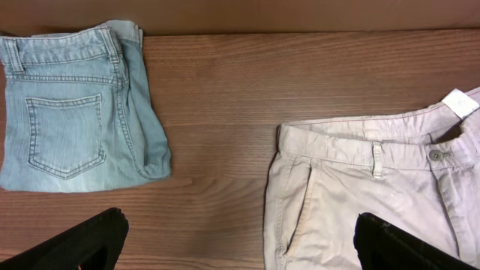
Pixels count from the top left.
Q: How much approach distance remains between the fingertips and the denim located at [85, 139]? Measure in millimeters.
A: 272 millimeters
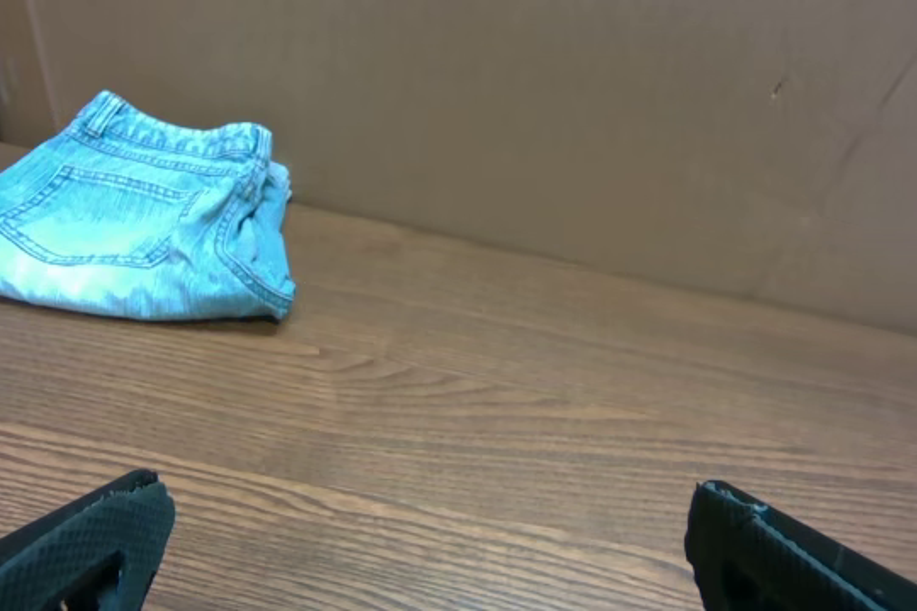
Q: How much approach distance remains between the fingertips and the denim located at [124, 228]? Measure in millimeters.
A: 349 millimeters
